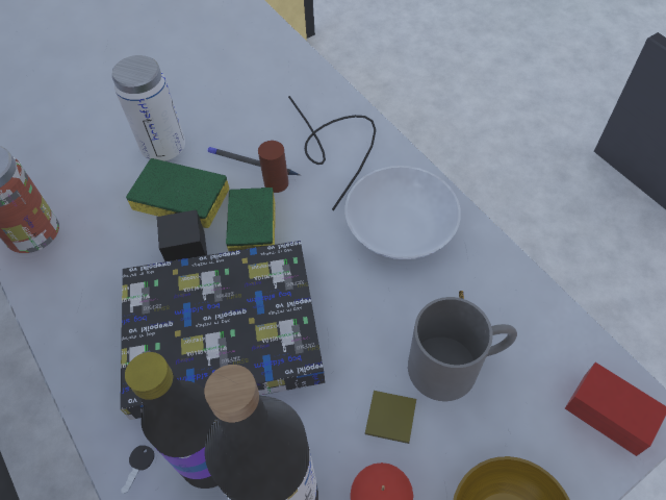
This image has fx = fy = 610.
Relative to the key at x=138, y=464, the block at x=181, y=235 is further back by 10.2 cm.
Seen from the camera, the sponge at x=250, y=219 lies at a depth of 77.2 cm.
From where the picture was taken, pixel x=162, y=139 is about 83.2 cm away.
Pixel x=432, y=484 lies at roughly 61.7 cm from the camera.
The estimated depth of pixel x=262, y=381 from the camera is 64.8 cm.
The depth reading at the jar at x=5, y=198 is 70.4 cm.
